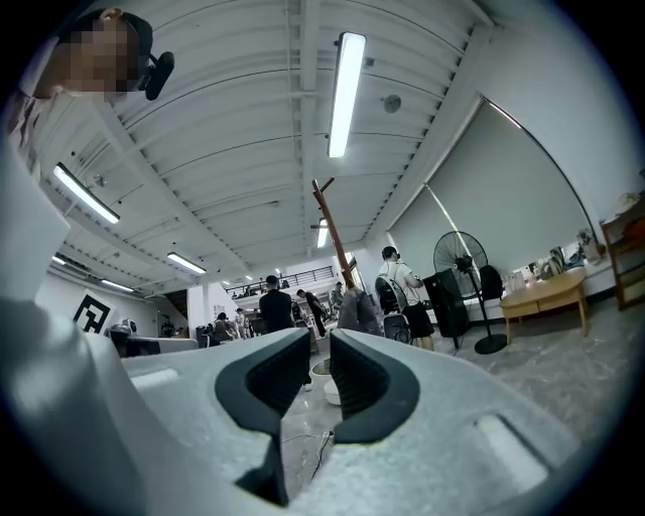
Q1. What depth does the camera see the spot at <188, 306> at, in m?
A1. ~3.737 m

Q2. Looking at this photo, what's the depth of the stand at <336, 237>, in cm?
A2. ~66.0 cm

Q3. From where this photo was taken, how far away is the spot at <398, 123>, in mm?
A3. ~1516 mm

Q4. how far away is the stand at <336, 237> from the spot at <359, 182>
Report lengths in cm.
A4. ~225.9 cm

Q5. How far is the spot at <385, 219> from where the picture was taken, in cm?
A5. ~349.0 cm

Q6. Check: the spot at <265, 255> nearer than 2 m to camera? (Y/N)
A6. N

